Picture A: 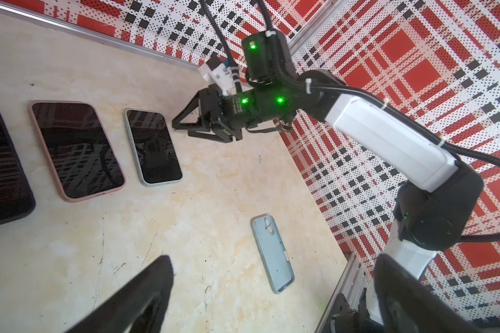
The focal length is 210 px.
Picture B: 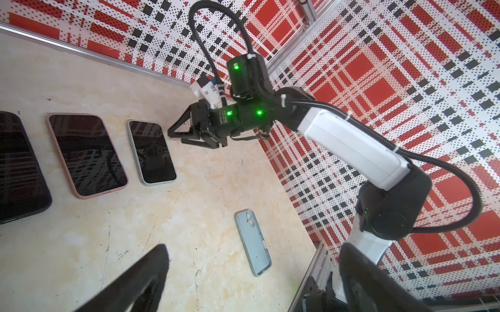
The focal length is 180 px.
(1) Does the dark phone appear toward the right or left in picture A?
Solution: Left.
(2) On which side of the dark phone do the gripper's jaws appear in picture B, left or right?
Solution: Right.
